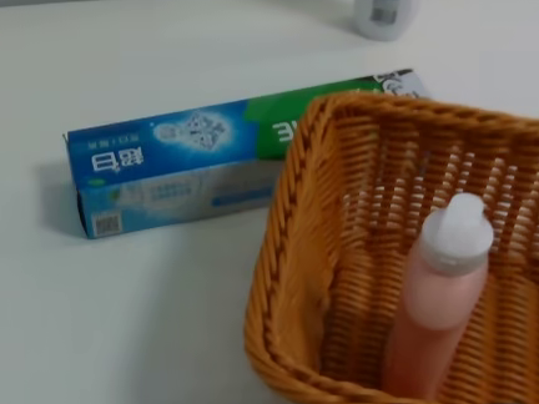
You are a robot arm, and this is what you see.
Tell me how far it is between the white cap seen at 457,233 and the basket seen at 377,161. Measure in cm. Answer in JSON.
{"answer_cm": 9.5}
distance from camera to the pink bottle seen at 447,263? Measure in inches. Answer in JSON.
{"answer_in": 12.9}
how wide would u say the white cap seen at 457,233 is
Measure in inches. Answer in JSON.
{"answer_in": 1.2}
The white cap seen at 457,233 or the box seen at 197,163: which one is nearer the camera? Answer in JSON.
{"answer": "white cap"}
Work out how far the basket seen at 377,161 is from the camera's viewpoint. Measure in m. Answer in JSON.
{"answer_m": 0.411}
